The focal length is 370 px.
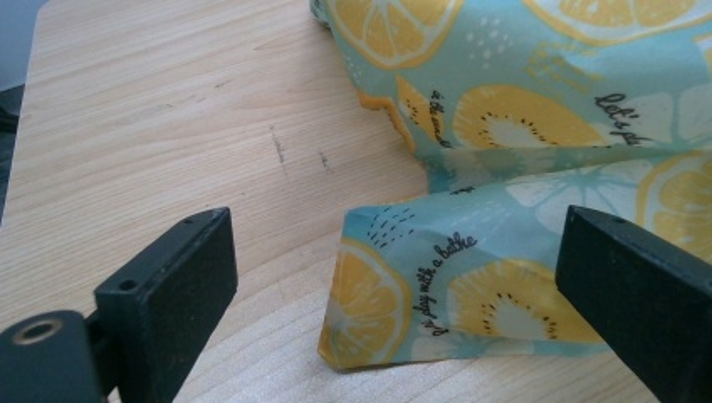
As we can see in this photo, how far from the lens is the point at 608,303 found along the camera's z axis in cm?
7.6

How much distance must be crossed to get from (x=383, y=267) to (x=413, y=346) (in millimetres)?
34

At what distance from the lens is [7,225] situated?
0.191 metres

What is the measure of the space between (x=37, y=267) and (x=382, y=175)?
6.80 inches

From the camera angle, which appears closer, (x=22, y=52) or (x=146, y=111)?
(x=146, y=111)

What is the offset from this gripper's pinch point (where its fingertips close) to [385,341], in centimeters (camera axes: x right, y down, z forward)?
(0.1, 4.2, 1.6)

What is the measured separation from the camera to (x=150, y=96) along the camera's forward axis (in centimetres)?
23.9

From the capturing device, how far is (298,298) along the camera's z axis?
0.153 m

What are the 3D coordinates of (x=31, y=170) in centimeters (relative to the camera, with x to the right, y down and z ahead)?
(-19.0, -1.8, 21.1)

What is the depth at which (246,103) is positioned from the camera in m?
0.225

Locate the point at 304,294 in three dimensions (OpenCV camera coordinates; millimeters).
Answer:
(-22, 39, 154)

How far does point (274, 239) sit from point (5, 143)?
1392mm

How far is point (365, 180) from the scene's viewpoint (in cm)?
18.3

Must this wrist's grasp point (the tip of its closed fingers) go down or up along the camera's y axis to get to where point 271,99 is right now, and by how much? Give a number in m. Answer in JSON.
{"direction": "up", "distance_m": 0.070}

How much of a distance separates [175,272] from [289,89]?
0.590ft

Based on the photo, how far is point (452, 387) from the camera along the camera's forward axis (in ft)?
0.424

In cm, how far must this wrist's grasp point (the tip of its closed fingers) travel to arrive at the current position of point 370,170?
7.7

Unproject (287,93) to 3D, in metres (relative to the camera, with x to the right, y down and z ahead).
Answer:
(-0.042, -0.068, 0.226)

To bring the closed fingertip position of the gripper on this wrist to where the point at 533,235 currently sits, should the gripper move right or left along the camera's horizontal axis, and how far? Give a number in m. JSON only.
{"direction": "right", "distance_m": 0.038}

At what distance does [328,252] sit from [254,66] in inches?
5.92

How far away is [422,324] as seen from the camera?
5.00 inches

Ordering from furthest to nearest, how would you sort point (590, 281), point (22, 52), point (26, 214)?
point (22, 52) → point (26, 214) → point (590, 281)

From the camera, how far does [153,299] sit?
6.2 cm

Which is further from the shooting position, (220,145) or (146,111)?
(146,111)

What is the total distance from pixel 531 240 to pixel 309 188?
0.113m

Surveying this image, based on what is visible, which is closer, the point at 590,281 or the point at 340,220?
the point at 590,281

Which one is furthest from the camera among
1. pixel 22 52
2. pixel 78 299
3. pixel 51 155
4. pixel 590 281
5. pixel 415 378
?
pixel 22 52
